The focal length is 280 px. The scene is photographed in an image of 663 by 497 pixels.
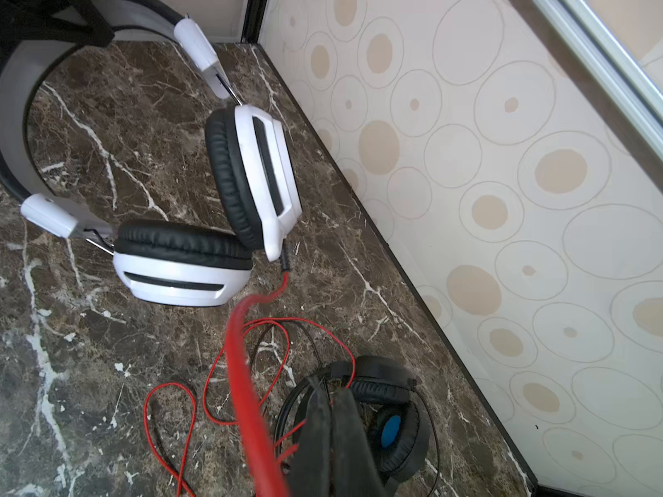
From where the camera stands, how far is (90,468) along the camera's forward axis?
0.982 feet

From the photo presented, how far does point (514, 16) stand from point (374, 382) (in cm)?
49.5

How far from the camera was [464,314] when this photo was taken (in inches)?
23.03

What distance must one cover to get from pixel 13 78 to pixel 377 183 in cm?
53.9

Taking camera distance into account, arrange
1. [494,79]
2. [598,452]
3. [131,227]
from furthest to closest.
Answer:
[598,452], [494,79], [131,227]

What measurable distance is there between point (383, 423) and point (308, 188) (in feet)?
1.38

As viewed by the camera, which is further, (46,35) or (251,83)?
(251,83)

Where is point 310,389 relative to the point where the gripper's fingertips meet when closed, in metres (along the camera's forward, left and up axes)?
(0.310, 0.030, -0.140)

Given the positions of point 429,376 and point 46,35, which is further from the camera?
point 429,376

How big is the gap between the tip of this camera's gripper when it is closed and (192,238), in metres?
0.14

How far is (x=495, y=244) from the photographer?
49.0 cm

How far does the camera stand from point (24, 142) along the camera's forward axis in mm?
202

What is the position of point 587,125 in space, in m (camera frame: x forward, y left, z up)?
(0.352, -0.326, 0.147)

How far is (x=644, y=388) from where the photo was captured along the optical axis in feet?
1.35

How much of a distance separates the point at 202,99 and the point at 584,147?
2.064 ft

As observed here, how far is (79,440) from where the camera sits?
303 mm

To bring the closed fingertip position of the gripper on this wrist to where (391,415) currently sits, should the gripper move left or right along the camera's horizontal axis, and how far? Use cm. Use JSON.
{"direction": "right", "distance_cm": 9.4}

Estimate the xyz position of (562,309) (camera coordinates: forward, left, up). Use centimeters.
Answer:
(45.2, -37.5, -9.2)

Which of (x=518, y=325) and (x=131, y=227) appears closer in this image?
(x=131, y=227)

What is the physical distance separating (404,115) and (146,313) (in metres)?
0.52

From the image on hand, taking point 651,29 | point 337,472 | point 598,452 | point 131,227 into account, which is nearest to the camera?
point 337,472

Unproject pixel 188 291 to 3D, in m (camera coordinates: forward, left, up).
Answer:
(0.183, 0.094, -0.026)

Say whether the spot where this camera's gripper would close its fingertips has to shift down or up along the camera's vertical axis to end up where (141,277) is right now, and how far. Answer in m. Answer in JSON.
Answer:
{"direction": "up", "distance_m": 0.032}

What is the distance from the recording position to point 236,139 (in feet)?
0.58

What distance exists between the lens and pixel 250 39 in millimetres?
703

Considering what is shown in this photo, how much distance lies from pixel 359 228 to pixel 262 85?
1.249 ft

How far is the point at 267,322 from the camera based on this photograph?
0.43 metres
